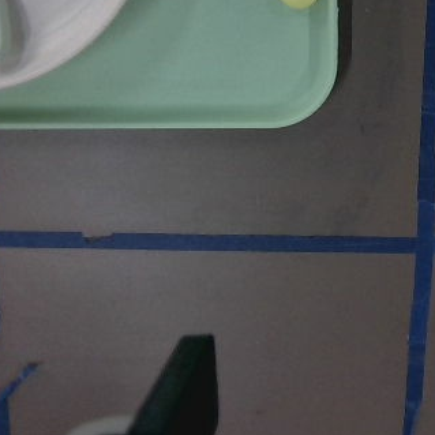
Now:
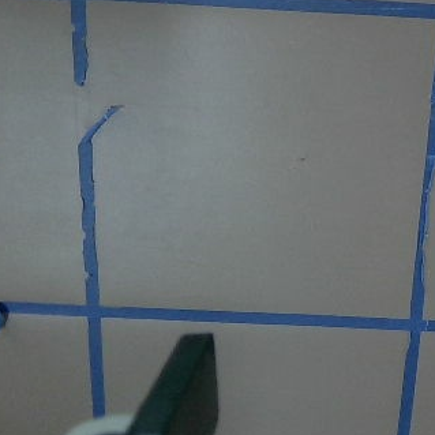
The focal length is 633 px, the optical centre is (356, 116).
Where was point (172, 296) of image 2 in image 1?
out of view
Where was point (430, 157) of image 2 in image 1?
[410, 405]
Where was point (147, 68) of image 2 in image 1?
[71, 321]
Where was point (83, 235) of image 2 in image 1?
out of view
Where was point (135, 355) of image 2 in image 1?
out of view
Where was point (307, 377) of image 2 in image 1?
out of view
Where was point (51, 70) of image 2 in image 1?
out of view
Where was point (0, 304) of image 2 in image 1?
out of view
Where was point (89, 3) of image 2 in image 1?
out of view
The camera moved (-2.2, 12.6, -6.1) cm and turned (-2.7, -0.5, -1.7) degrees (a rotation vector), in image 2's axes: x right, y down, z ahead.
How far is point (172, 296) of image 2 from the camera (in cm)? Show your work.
Same point in image 1: out of view, so can't triangulate
Depth by eye ≈ 47.0 cm
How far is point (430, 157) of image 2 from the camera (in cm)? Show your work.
Same point in image 1: (410, 405)
Lens distortion: small
With the camera's turn undone = (410, 405) rotated by (2.7, 0.5, 1.7) degrees = (406, 371)
Parallax in y = 371 − 157 = 214 px
Pixels from centre = 371 − 116 = 255 px
Depth = (focal length × move down − pixels from centre × move ahead) / parallax = (633 × 12.6 − 255 × (-6.1)) / 214 = (7975.8 − (-1555.5)) / 214 = 9531.3 / 214 = 44.5 cm
